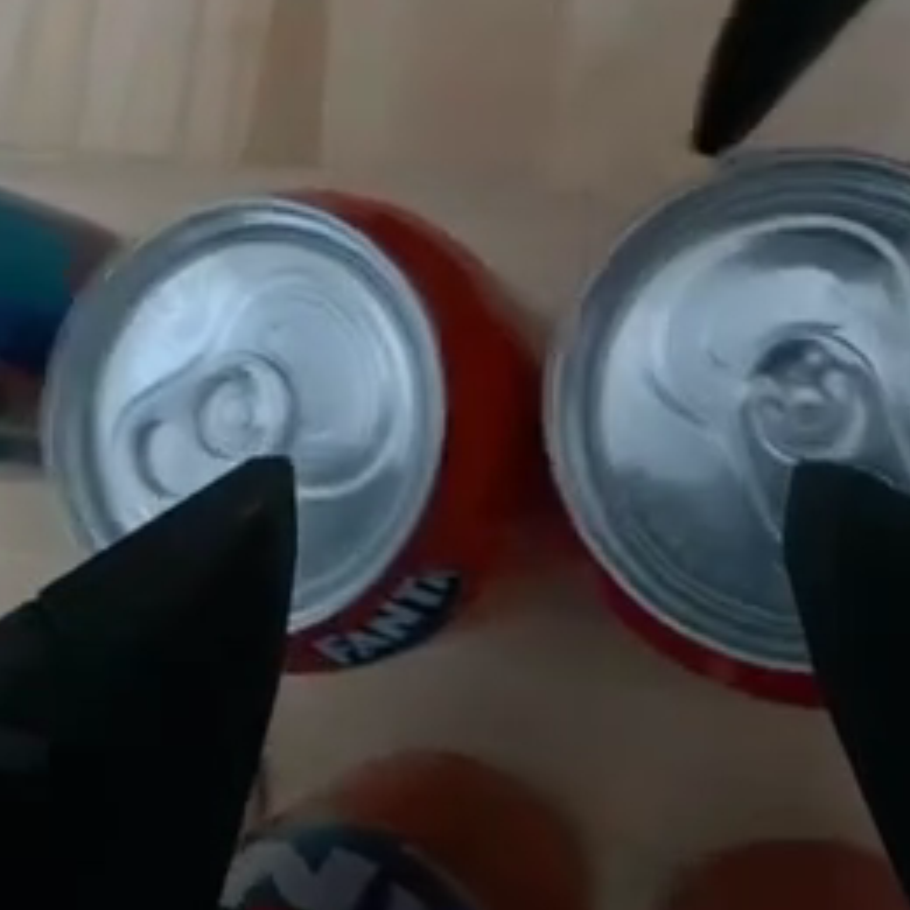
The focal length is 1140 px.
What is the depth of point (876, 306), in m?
0.124
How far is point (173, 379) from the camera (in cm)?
15.2
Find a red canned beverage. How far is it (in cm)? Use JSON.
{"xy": [295, 334], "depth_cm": 14.8}
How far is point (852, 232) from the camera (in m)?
0.126
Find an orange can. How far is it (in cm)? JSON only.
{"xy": [320, 869], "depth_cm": 16.1}
